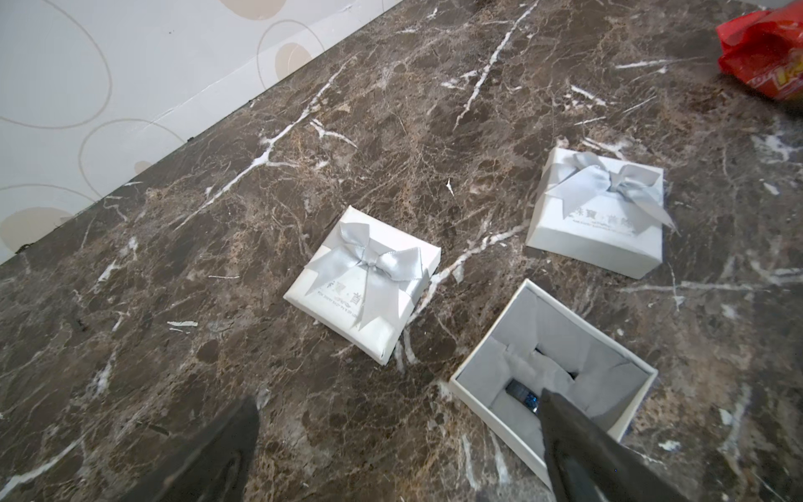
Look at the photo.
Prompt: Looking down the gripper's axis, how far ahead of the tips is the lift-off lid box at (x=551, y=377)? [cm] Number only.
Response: 4.2

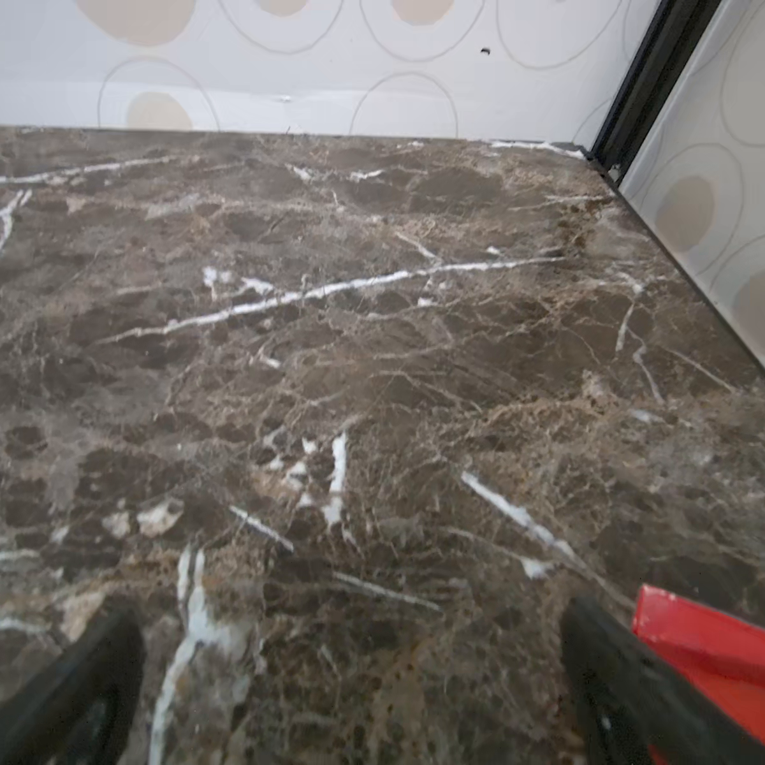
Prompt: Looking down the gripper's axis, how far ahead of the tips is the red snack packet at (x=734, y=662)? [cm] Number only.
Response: 0.9

